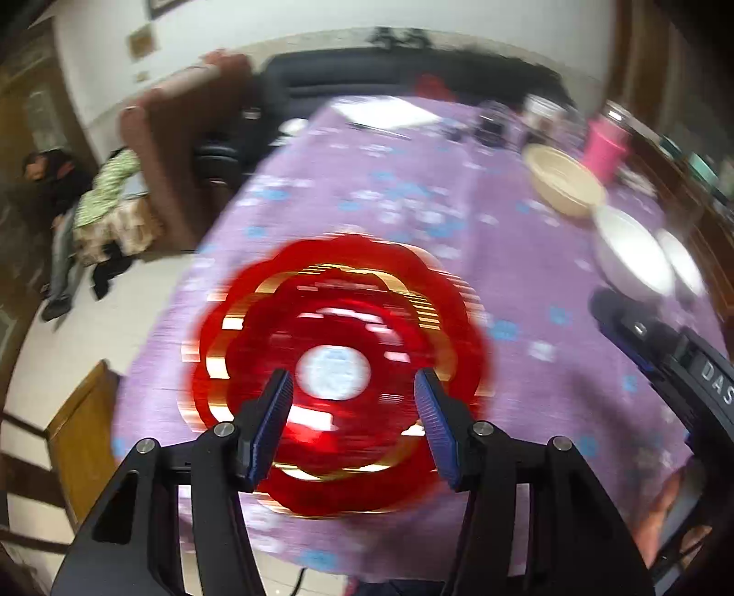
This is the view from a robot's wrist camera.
What's the camera's distance to the purple flowered tablecloth at (527, 293)? (in inches)
9.4 inches.
Compare the depth of the brown armchair at (179, 146) and the red flower-shaped plate at (339, 330). Which is farther?
The brown armchair.
Please report the distance between the lens and pixel (307, 116). (in inches)
49.8 inches.
Depth reading at pixel (519, 412)? (in inches)
6.8 inches.
